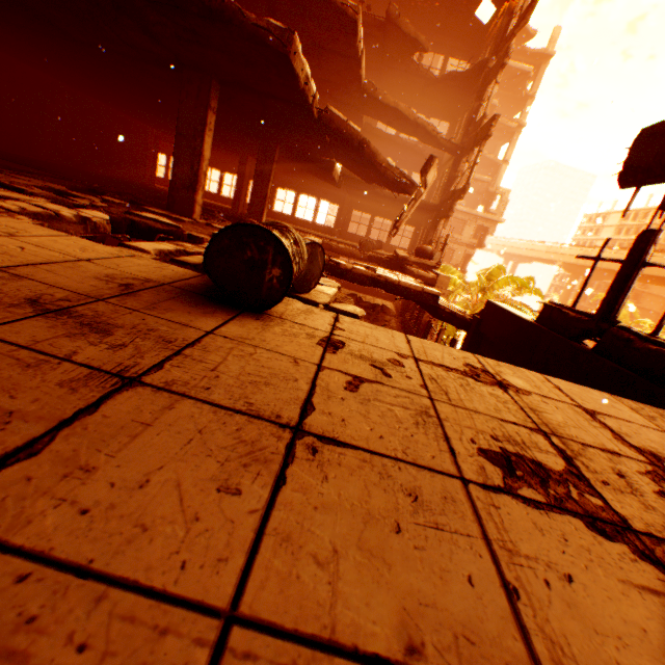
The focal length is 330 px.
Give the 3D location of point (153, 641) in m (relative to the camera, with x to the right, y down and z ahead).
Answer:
(-0.27, 0.46, 0.49)

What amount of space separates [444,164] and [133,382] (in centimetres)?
2086

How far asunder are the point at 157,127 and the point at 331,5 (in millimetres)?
10792

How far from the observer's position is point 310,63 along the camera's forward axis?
1177 centimetres

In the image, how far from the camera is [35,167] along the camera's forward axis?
26.4ft

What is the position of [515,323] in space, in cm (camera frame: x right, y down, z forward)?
(323, -16, 586)

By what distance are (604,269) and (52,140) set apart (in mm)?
72160

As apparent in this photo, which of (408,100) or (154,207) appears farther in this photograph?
(408,100)

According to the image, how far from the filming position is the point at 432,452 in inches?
45.9

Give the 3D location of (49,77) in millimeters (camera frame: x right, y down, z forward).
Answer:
(-9361, -8433, 10992)

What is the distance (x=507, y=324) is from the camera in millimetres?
6141

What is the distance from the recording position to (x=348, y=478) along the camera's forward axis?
928 millimetres

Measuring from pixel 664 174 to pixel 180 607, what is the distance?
5747 mm

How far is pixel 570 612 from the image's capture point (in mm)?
726

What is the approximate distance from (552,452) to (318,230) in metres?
21.5

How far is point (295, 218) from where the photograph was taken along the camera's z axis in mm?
21531

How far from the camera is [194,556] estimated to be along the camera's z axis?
2.04 feet

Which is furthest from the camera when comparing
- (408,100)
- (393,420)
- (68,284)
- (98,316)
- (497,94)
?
(497,94)

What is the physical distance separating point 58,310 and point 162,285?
0.74 meters

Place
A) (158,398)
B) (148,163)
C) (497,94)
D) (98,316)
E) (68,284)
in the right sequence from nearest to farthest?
(158,398) → (98,316) → (68,284) → (148,163) → (497,94)

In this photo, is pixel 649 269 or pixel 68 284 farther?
pixel 649 269

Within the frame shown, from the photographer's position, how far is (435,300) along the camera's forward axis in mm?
7605

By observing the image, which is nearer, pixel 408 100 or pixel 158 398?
pixel 158 398
